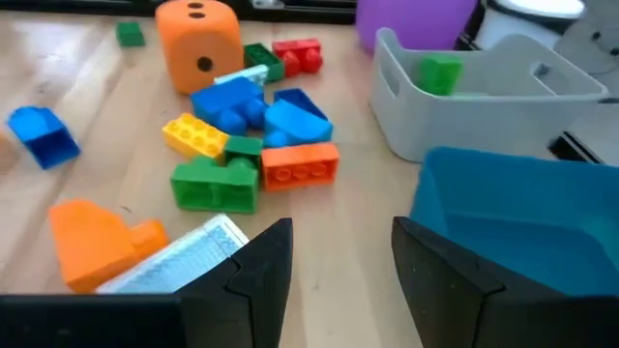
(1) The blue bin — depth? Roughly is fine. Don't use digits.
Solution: twenty-six centimetres
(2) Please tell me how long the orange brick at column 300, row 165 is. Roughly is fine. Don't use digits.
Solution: six centimetres
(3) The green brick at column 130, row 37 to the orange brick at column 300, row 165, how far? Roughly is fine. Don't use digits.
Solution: thirty-three centimetres
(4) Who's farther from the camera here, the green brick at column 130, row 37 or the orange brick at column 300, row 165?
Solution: the green brick
